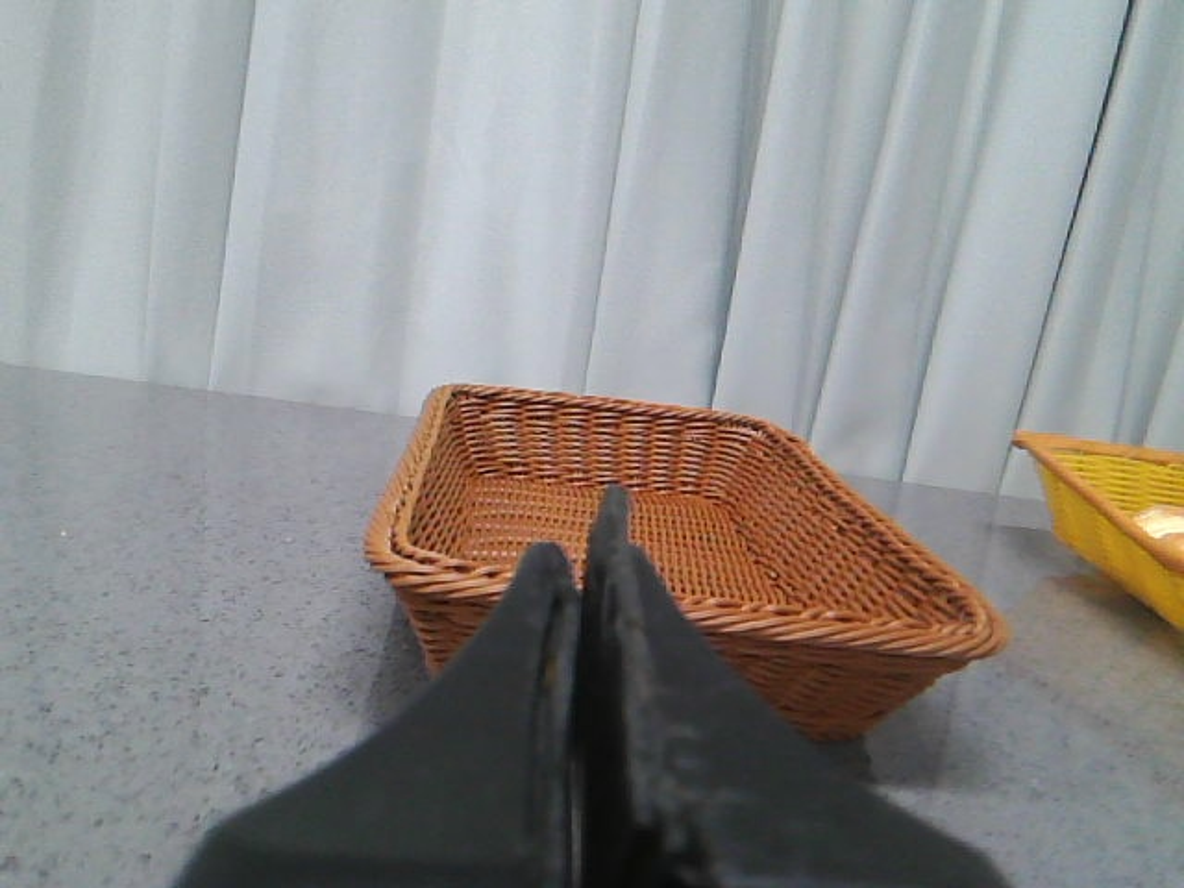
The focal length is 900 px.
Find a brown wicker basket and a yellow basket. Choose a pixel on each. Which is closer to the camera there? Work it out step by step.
Brown wicker basket: at (800, 554), depth ≈ 49.1 cm
Yellow basket: at (1096, 504), depth ≈ 56.7 cm
Compare the depths: 49.1 < 56.7
Closer: brown wicker basket
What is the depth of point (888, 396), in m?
0.832
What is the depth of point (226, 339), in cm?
77.0
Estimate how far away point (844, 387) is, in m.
0.818
